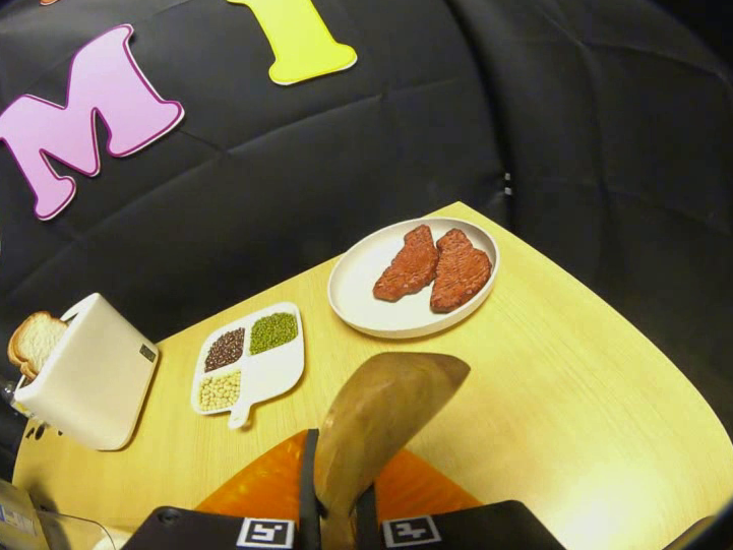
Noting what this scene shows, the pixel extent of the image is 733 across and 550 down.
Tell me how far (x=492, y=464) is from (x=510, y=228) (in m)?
0.717

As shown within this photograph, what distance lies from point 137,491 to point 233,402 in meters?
0.203

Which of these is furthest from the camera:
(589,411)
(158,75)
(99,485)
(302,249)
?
(302,249)

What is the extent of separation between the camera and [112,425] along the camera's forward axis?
28.1cm

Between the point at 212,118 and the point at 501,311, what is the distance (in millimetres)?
525

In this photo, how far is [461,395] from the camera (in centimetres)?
25.1

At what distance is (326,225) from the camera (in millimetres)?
604

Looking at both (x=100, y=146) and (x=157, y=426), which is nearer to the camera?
(x=157, y=426)

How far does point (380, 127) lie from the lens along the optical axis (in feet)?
1.796

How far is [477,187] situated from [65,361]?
0.825 meters

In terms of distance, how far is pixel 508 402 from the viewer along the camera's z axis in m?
0.230

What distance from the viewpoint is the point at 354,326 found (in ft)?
1.085

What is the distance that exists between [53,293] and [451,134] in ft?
2.980

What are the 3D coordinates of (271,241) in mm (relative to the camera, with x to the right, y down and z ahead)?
(-172, -71, 579)

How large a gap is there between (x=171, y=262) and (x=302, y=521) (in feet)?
1.905

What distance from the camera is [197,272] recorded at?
0.551 meters

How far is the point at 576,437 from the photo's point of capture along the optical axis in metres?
0.180

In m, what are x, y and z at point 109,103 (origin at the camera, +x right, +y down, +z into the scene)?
(-0.416, -0.342, 0.339)

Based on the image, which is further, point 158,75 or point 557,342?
point 158,75

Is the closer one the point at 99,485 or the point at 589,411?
the point at 589,411

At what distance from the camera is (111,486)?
237 mm

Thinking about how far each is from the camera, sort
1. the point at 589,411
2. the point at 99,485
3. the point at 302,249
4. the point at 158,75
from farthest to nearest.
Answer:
the point at 302,249 > the point at 158,75 > the point at 99,485 > the point at 589,411

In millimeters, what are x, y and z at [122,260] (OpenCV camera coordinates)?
(-446, -36, 479)
